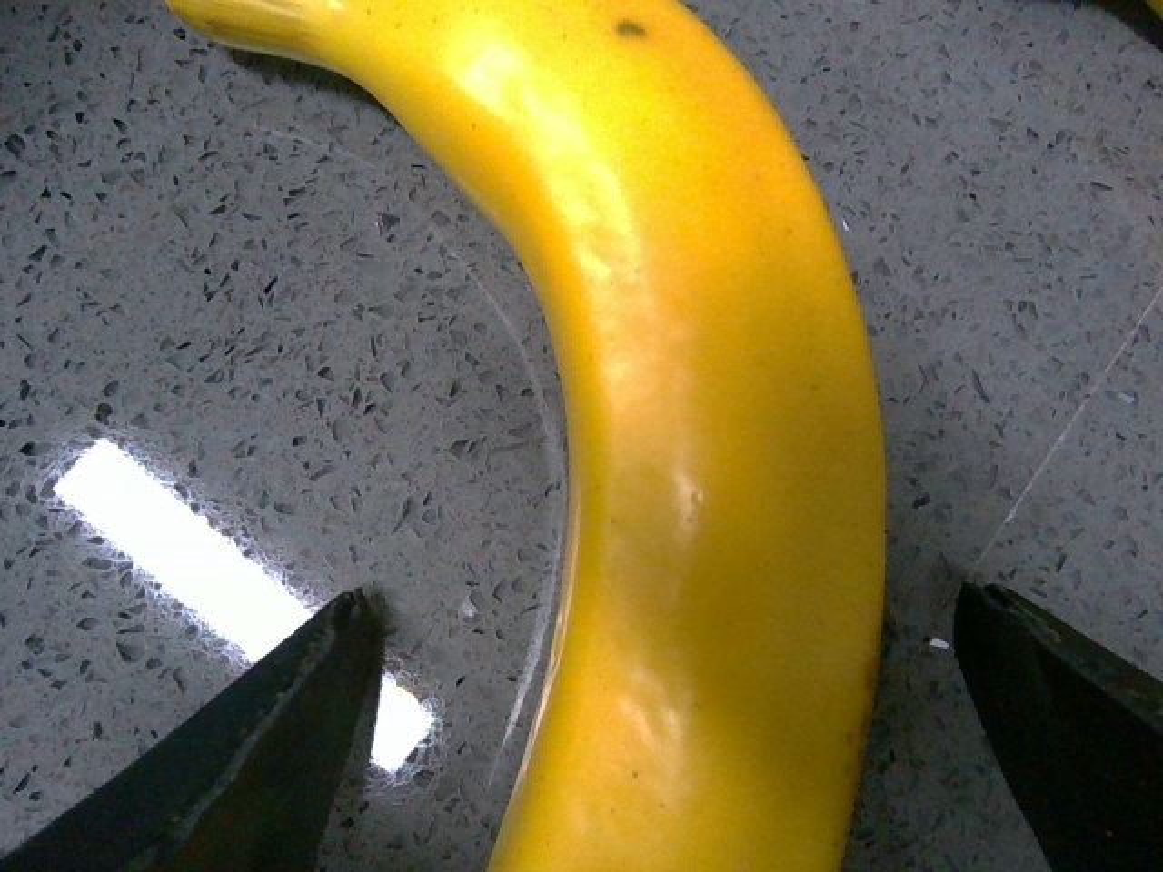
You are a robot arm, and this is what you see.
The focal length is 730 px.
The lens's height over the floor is 113 mm.
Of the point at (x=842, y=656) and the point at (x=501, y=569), the point at (x=501, y=569) is lower.
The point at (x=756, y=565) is 38 mm above the floor.
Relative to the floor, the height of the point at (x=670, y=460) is 37 mm.
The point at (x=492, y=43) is 31 mm above the floor.
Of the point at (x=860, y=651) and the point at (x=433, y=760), the point at (x=433, y=760) is lower.
